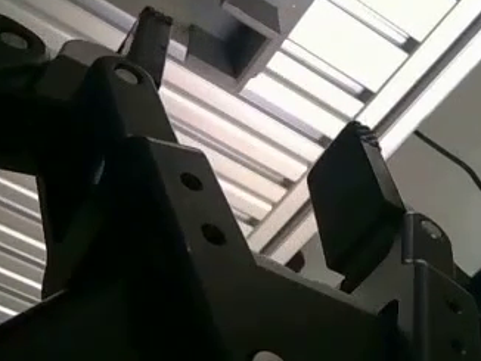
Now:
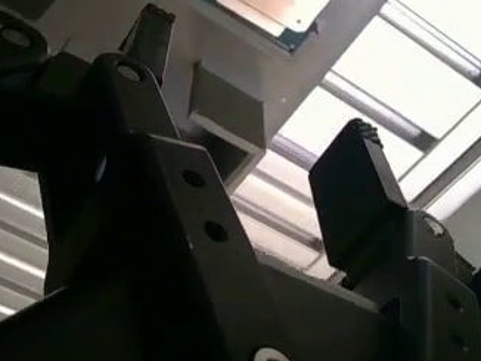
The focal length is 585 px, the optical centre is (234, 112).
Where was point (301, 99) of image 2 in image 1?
[307, 6]
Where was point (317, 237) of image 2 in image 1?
[322, 133]
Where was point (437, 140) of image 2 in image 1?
[419, 43]
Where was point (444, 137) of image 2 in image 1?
[425, 40]
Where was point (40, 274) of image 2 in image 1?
hidden
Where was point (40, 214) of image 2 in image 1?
hidden
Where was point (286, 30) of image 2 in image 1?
out of view
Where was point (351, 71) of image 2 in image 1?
out of view
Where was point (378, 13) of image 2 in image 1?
out of view
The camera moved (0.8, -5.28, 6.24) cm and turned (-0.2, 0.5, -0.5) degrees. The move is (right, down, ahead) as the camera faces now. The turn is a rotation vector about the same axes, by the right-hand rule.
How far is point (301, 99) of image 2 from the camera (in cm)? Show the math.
In image 1: (307, 6)
Lens distortion: small
Without the rotation = (307, 6) rotated by (0.2, -0.5, 0.5) degrees = (303, 5)
Shift in y = 5 - 99 = -94 px
Pixels from centre = 5 - 112 = -107 px
Depth = (focal length * move down - pixels from centre * move ahead) / shift = (585 * (-5.28) - (-107) * 6.24) / (-94) = (-3088.8 - (-667.68)) / (-94) = -2421.12 / (-94) = 25.8 cm
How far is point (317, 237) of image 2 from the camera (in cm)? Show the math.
In image 1: (322, 133)
Lens distortion: small
Without the rotation = (322, 133) rotated by (0.2, -0.5, 0.5) degrees = (317, 132)
Shift in y = 132 - 237 = -105 px
Pixels from centre = 132 - 112 = 20 px
Depth = (focal length * move down - pixels from centre * move ahead) / shift = (585 * (-5.28) - 20 * 6.24) / (-105) = (-3088.8 - 124.8) / (-105) = -3213.6 / (-105) = 30.6 cm
